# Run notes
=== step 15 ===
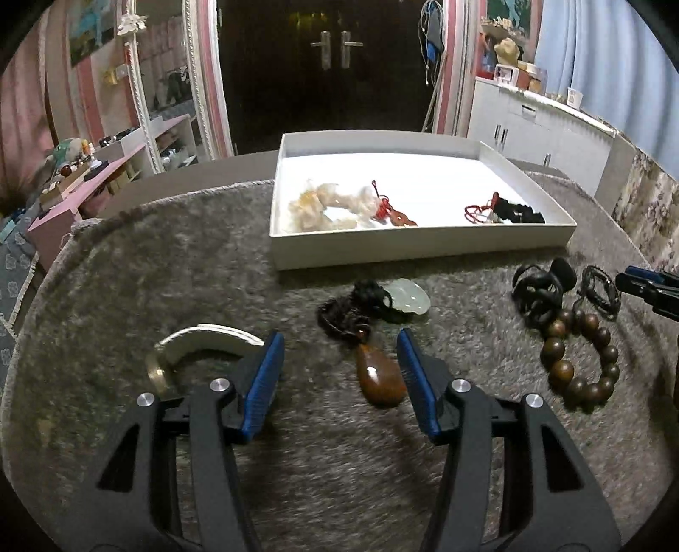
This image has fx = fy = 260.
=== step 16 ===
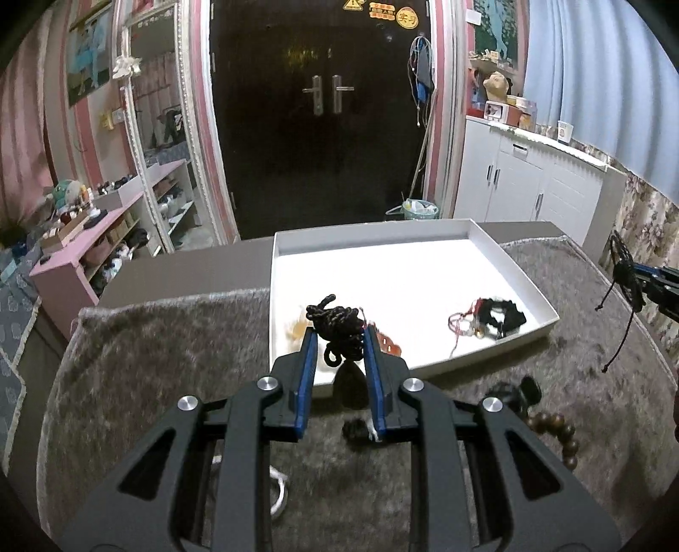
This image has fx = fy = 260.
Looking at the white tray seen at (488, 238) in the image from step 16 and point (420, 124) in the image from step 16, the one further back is point (420, 124) in the image from step 16.
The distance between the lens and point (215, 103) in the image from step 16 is 129 cm.
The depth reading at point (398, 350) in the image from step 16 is 25 cm.
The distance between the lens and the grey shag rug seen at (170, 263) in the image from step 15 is 20 cm.
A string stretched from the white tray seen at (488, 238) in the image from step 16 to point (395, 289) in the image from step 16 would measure 19 cm.
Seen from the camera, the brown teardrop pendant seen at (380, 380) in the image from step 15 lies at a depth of 13 cm.
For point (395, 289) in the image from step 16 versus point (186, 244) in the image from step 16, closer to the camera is point (395, 289) in the image from step 16.
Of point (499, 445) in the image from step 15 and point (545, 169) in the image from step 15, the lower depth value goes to point (499, 445) in the image from step 15.
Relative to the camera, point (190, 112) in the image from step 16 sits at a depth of 103 cm.
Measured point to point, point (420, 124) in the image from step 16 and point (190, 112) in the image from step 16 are 149 cm apart.
